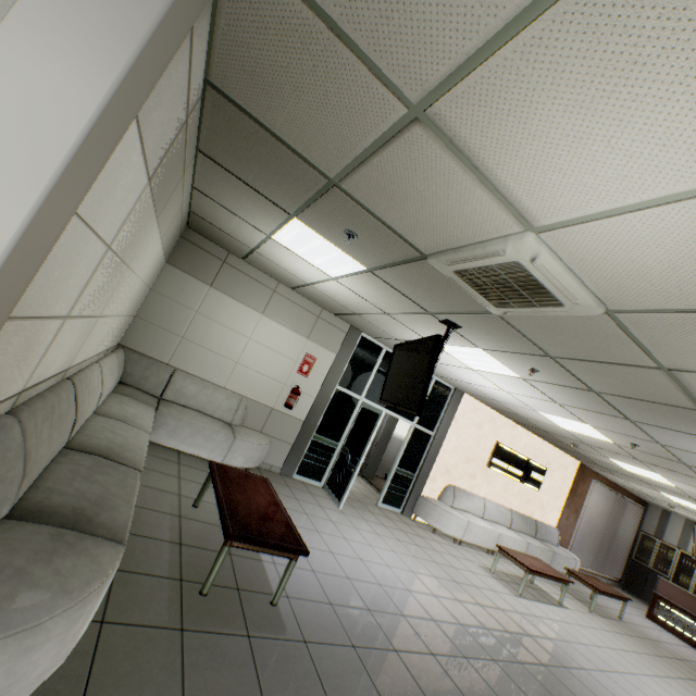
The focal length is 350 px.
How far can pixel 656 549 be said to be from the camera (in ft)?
40.2

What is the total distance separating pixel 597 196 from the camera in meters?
1.68

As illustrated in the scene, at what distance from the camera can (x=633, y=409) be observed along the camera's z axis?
427 centimetres

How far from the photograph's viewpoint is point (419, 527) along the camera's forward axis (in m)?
7.78

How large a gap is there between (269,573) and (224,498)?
35.7 inches

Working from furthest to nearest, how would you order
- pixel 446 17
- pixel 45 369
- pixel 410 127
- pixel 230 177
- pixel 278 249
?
pixel 278 249 > pixel 230 177 > pixel 45 369 > pixel 410 127 > pixel 446 17

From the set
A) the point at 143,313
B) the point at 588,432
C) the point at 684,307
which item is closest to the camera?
the point at 684,307

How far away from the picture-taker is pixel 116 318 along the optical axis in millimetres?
3949

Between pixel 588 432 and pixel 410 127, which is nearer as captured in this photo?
pixel 410 127

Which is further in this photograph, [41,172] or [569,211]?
[569,211]

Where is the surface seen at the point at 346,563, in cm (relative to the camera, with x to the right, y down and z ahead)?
(-2, 276, 446)

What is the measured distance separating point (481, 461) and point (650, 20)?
951cm

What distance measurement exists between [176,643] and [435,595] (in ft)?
12.3

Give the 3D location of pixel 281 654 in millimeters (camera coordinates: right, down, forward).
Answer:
(-494, 2263, 2572)

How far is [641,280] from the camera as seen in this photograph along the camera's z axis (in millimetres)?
2084

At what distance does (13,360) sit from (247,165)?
7.14ft

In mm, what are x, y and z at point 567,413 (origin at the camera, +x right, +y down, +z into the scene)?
(3773, 1133, 5992)

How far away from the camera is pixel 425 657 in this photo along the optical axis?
335 centimetres

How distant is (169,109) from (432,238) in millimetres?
1868

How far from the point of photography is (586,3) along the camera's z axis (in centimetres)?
106

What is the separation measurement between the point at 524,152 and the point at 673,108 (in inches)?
20.8

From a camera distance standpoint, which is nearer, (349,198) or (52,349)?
(52,349)

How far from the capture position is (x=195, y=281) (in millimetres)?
5902
